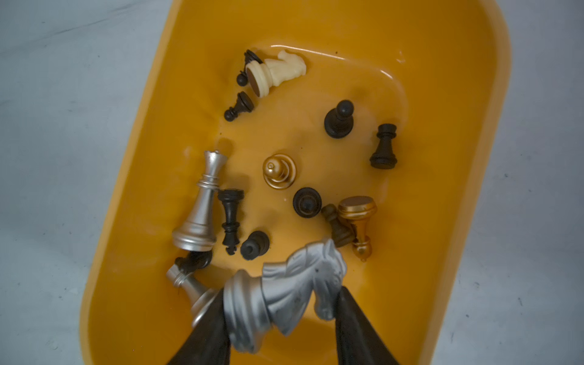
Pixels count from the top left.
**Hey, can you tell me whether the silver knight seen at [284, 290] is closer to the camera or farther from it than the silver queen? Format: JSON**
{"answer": "closer"}

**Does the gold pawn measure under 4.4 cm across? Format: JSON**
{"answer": true}

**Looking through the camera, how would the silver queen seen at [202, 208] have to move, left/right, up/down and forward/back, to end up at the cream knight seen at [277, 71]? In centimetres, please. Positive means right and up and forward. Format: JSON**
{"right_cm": 5.4, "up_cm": 9.4, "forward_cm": 0.3}

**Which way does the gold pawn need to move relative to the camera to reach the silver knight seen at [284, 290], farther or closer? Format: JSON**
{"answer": "closer"}

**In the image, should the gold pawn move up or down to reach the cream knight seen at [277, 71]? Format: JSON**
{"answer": "up"}

